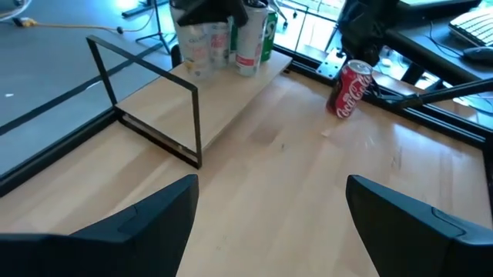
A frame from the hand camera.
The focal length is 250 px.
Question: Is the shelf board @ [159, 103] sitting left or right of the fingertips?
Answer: I'd say left.

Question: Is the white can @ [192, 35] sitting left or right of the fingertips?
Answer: I'd say left.

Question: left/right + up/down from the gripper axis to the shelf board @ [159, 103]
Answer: It's 185 mm left and 41 mm down in the gripper's frame.

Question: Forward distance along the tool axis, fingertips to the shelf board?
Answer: Still 384 mm.

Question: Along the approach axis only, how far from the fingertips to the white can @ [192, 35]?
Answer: 392 mm from the fingertips.

